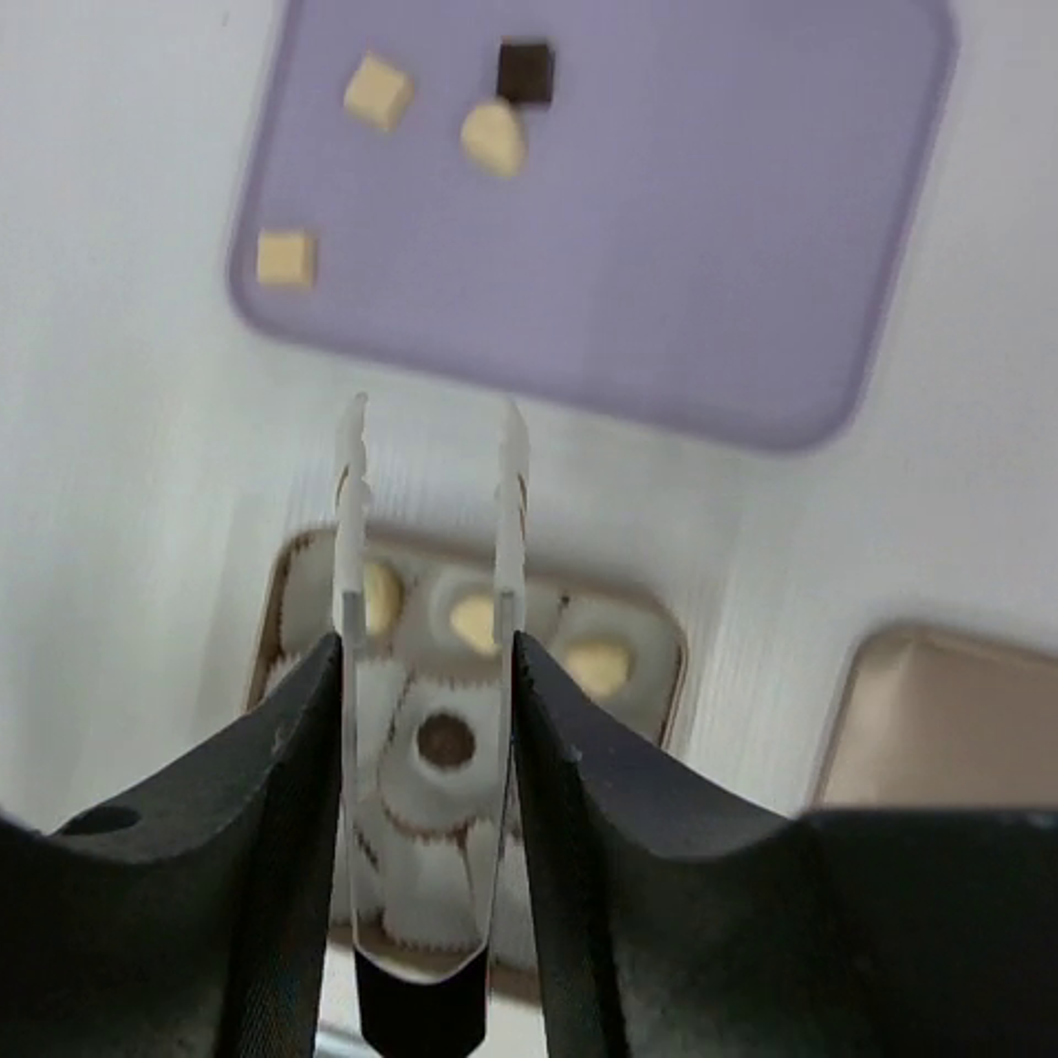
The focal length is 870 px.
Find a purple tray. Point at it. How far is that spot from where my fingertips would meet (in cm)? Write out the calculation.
Where the fingertips would meet: pixel (425, 651), depth ~ 14.9 cm
Purple tray: pixel (684, 265), depth ~ 40.3 cm
Forward = object depth - fingertip depth = 40.3 - 14.9 = 25.4 cm
Right of the fingertips ~ 11.8 cm
Down from the fingertips ~ -14.5 cm
Straight-line distance = sqrt(forward**2 + right**2 + down**2) = sqrt(25.4**2 + 11.8**2 + (-14.5)**2) = 31.5 cm
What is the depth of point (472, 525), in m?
0.424
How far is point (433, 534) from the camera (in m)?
0.428
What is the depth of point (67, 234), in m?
0.451
